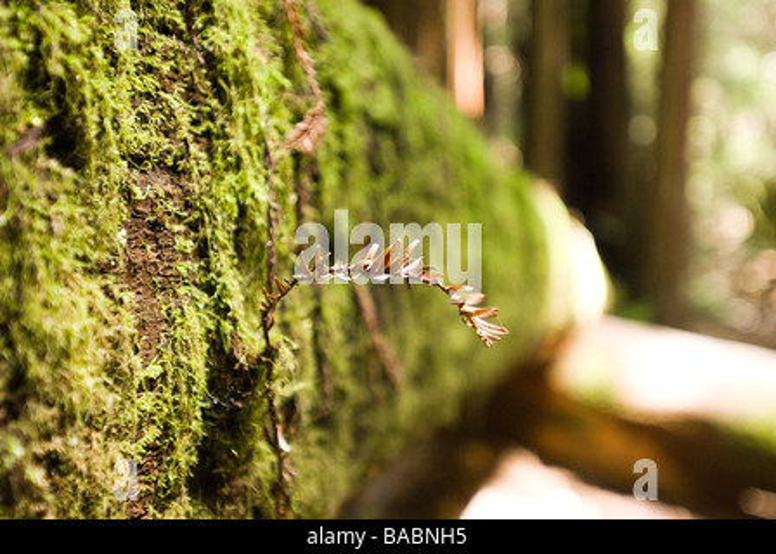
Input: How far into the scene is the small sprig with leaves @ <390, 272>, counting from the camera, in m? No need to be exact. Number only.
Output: 0.22
